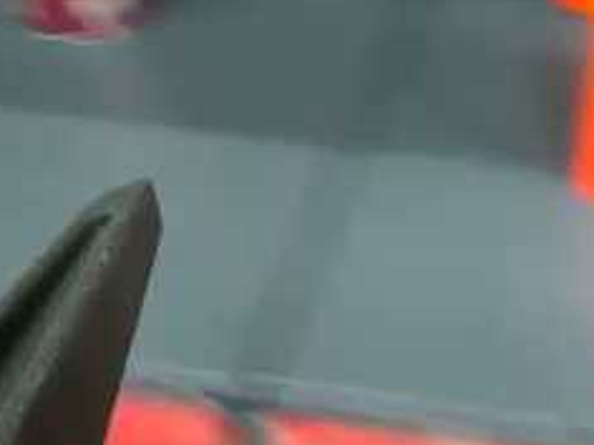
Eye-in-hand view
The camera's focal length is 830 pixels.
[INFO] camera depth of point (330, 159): 35 cm
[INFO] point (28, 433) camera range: 9 cm
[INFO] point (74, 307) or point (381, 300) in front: Point (74, 307)
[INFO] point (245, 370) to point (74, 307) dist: 18 cm
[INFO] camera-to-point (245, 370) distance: 27 cm
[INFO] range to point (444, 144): 35 cm
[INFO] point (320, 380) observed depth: 27 cm
